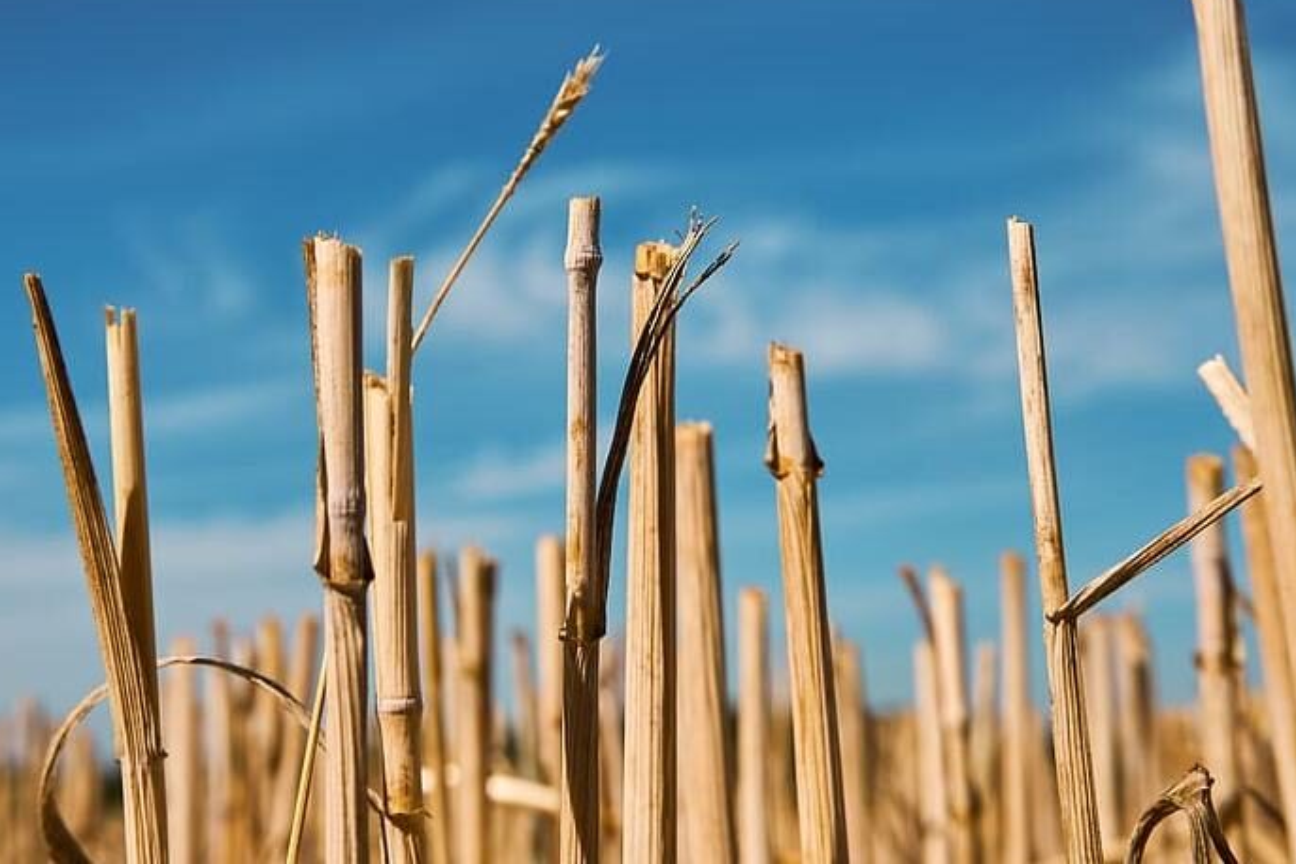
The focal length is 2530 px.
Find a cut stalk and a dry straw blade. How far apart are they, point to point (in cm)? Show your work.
Cut stalk: pixel (132, 495), depth: about 30.7 cm
Dry straw blade: pixel (521, 172), depth: about 28.7 cm
Offset across the image: about 6.1 cm
Depth offset = 30.7 - 28.7 = 2.0 cm
Total distance = sqrt(offset across the image^2 + depth offset^2) = sqrt(6.1^2 + 2.0^2) = 6.4 cm
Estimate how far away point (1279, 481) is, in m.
0.24
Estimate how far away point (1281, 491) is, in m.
0.24
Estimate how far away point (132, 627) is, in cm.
30.1
